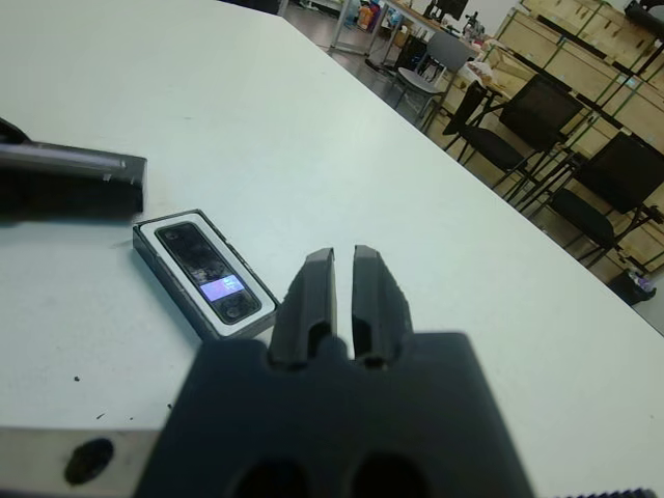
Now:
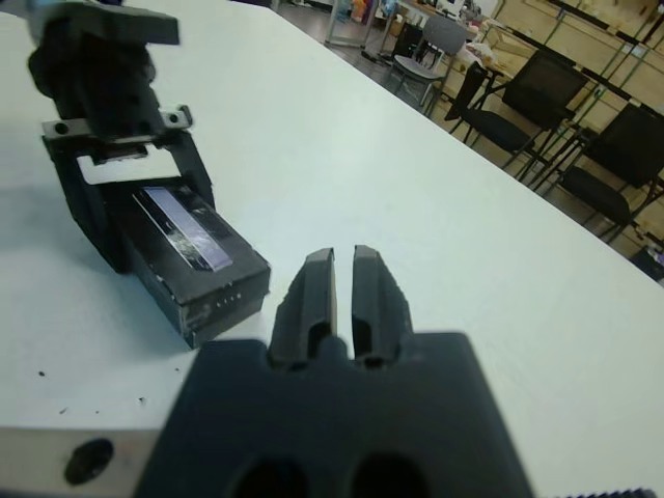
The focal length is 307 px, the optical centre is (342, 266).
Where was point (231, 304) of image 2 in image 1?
moved
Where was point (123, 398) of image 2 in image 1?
[153, 404]
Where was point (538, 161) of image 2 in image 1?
[530, 181]
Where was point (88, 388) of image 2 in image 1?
[120, 394]
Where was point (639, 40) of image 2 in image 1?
[634, 72]
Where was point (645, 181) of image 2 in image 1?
[631, 207]
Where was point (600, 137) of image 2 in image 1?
[590, 162]
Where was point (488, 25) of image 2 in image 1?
[490, 45]
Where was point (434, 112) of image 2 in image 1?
[432, 125]
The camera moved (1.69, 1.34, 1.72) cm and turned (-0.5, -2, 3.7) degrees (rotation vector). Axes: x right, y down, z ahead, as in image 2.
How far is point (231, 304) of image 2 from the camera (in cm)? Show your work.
Match in image 1: it moved, so can't triangulate
Estimated depth ≈ 17.8 cm
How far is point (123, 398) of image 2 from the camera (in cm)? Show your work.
Match in image 1: (153, 404)
Lens distortion: small
Corrected for the turn = (153, 404) rotated by (0.5, 2, -3.7) degrees = (177, 409)
Shift in x = 177 - 123 = 54 px
Pixels from centre = 177 - 342 = -165 px
Depth = (focal length × move right - pixels from centre × move ahead) / shift = (307 × 1.69 - (-165) × 1.72) / 54 = (518.83 - (-283.8)) / 54 = 802.63 / 54 = 14.9 cm
